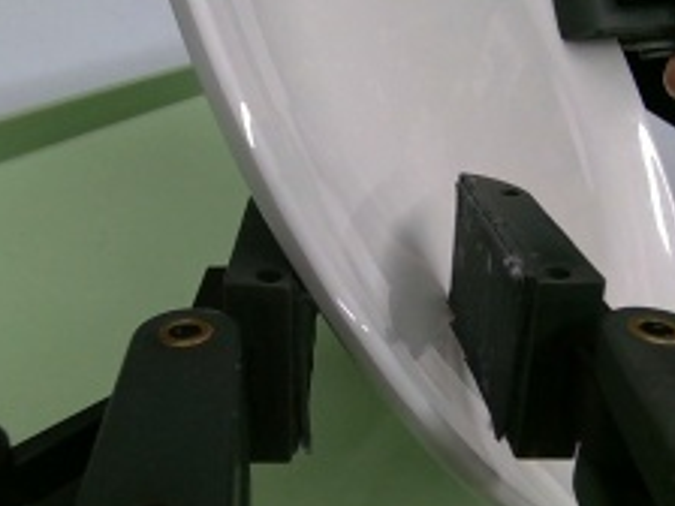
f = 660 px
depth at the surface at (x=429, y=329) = 11 cm
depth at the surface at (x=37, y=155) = 21 cm
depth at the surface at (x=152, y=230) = 21 cm
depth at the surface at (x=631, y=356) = 7 cm
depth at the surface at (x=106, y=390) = 17 cm
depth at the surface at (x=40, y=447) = 7 cm
